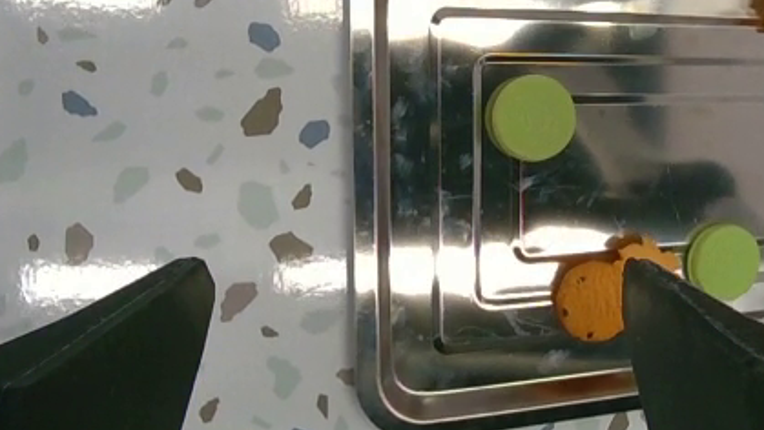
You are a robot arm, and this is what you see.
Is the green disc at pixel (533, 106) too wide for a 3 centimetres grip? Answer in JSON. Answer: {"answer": true}
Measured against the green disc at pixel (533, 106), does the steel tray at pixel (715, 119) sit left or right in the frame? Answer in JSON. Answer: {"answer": "right"}
